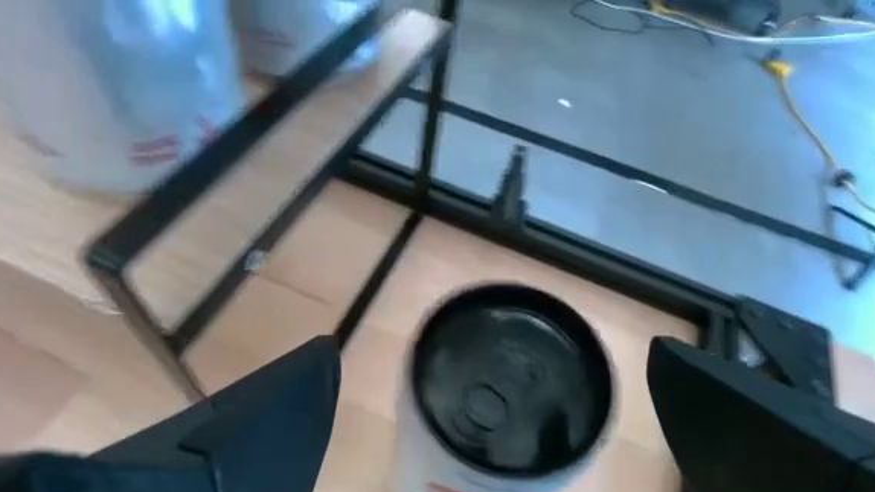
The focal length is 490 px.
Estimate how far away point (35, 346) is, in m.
0.266
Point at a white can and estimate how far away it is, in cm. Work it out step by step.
Position in the image: (509, 380)
Endpoints: (399, 396), (598, 447)
Apparent span = sqrt((598 - 399)**2 + (447 - 396)**2) = 205 px
Physical span ~ 5.0 cm
Depth = focal length * physical span / apparent span = 490 * 5.0 / 205 = 12.0 cm
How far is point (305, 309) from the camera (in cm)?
30.2
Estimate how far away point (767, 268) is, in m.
1.585
